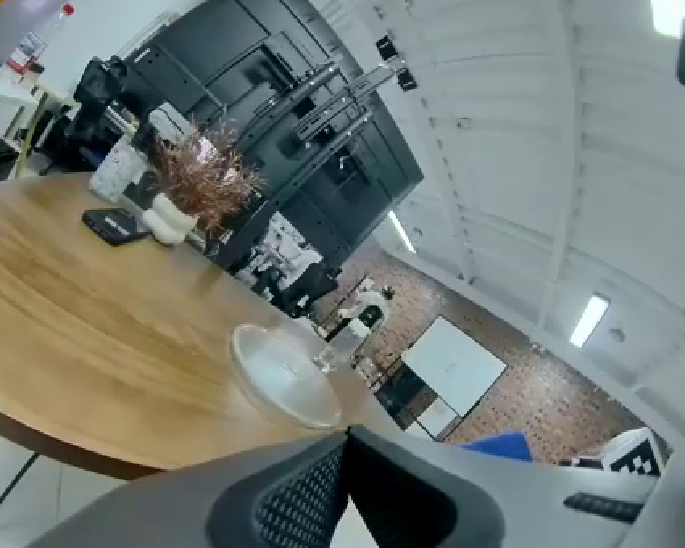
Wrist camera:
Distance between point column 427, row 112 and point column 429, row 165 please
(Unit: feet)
2.3 ft
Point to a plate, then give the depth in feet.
column 282, row 376, 1.3 ft
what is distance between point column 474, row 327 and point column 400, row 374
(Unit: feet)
4.9 ft
